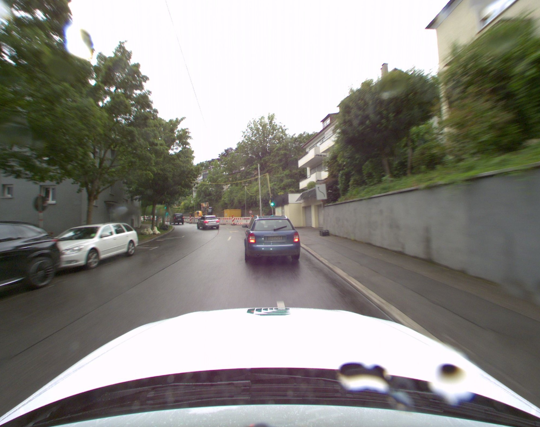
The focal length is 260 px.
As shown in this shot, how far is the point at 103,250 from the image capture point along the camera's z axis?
29.3 feet

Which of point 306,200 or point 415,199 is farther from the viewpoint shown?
point 306,200

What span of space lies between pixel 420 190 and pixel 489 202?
214 centimetres

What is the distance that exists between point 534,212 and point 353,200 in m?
7.58

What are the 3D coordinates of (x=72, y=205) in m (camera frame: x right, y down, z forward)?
(-13.09, -0.51, 17.07)

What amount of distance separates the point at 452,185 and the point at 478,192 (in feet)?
1.78

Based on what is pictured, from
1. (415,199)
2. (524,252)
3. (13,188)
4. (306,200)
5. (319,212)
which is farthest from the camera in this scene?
(306,200)

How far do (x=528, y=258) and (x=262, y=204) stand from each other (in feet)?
110

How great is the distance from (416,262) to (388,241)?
1.97m

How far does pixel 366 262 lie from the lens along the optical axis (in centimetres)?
714

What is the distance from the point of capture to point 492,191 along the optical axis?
16.2 feet

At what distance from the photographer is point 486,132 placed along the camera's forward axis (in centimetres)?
621

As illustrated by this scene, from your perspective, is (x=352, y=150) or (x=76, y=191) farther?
(x=76, y=191)

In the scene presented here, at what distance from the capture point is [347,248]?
958 centimetres

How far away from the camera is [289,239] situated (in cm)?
730

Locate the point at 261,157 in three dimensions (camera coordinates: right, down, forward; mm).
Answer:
(-1812, -11321, 53568)

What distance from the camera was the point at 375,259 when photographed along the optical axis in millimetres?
7359

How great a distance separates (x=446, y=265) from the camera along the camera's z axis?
612 centimetres

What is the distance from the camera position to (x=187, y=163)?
21.1m

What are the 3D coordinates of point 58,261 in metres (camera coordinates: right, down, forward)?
(-5.45, 1.22, 6.65)

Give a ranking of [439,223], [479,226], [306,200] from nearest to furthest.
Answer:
[479,226]
[439,223]
[306,200]

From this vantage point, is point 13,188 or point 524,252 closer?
point 524,252

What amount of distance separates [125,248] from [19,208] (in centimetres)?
1196
